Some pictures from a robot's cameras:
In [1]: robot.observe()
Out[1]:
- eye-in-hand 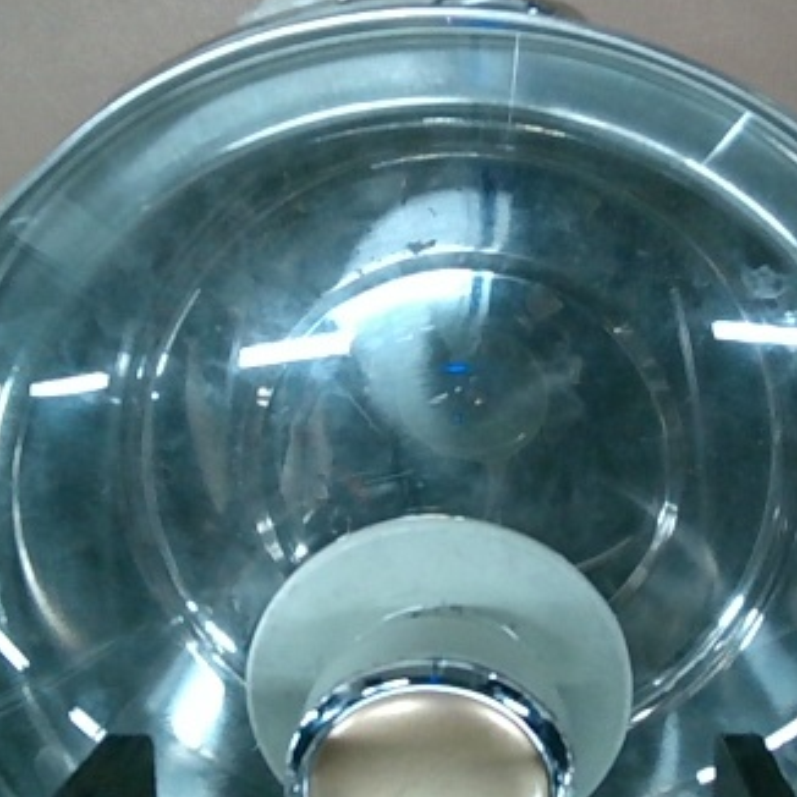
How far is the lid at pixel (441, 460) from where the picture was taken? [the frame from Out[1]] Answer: 19.0 centimeters
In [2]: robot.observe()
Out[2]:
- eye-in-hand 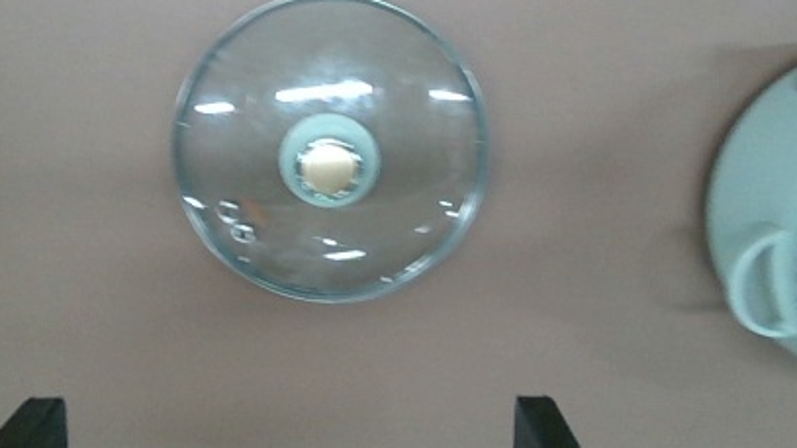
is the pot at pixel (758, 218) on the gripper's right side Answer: Yes
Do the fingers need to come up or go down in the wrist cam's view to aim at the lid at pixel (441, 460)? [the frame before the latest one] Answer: Up
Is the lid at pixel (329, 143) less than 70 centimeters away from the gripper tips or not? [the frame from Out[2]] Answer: Yes
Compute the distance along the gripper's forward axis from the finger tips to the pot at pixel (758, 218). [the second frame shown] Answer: 34.1 centimeters
